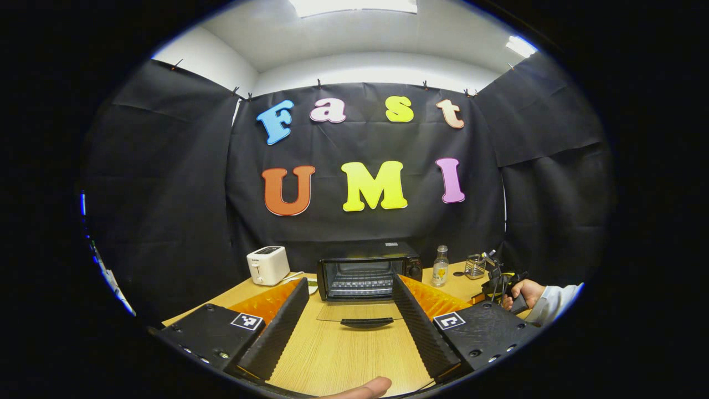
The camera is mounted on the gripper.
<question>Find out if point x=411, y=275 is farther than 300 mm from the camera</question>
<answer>yes</answer>
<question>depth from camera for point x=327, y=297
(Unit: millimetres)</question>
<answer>513 mm</answer>
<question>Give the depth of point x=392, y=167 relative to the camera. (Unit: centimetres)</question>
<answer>90.8 cm</answer>
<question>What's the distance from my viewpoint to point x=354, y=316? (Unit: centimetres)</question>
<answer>43.1 cm</answer>
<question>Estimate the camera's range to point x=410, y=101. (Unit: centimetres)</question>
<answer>95.1 cm</answer>
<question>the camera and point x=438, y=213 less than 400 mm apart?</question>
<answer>no</answer>
